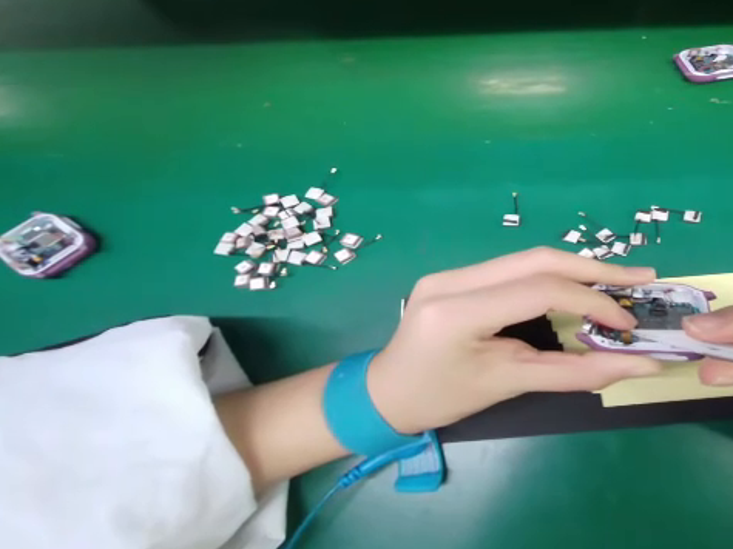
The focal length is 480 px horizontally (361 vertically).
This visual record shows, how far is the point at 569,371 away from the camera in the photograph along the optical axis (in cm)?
16.0

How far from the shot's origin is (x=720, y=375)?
5.07 inches

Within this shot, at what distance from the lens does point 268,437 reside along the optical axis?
21.3cm

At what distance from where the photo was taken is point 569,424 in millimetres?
212

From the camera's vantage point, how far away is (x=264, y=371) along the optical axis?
0.910 ft

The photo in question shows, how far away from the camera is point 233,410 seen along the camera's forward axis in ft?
0.74

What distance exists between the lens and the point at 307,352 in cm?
27.3

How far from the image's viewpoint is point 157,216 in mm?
342
